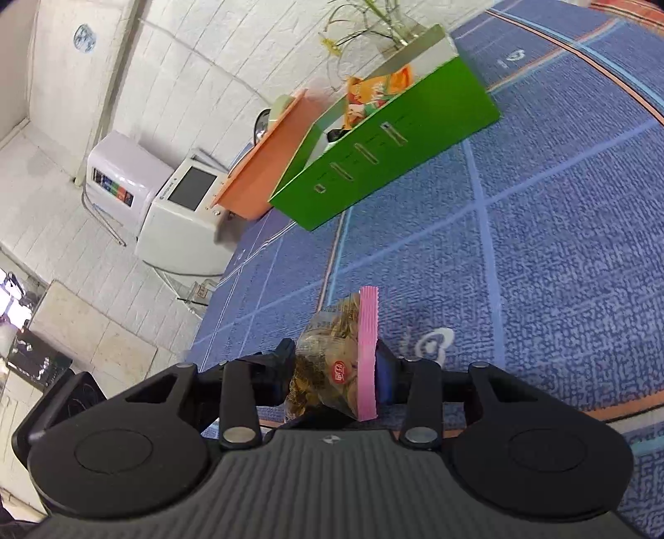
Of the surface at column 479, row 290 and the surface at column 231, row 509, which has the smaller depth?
the surface at column 231, row 509
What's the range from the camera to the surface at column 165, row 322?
43.6 inches
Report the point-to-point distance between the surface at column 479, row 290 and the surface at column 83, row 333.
49.2 inches
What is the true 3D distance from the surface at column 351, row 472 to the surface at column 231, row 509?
0.8 inches
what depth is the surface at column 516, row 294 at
5.5 inches
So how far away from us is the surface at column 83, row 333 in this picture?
33.6 inches
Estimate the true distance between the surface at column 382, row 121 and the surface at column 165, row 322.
46.2 inches
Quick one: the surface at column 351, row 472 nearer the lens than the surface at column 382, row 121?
yes
